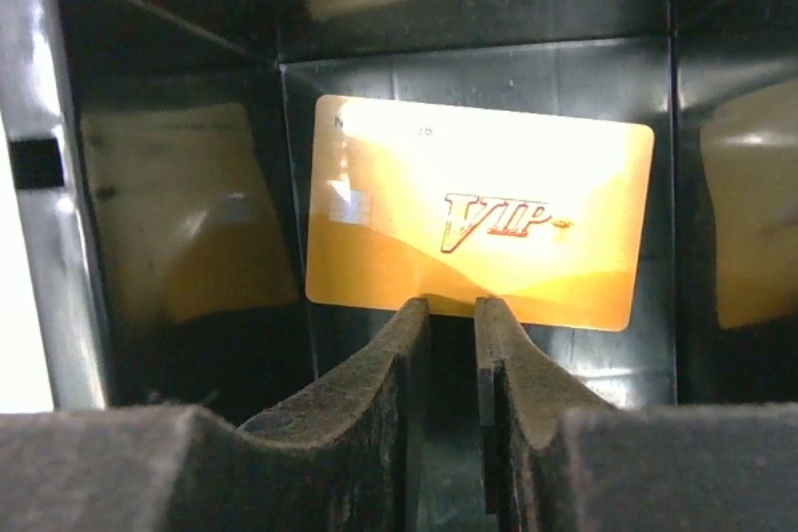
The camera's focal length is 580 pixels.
**Question:** I'm about to grab the gold credit card. How wide is it?
[A] 0.029 metres
[B] 0.053 metres
**Answer:** B

**Question:** How long is the gold credit card, measured along its longest visible side?
[A] 0.119 metres
[B] 0.084 metres
**Answer:** B

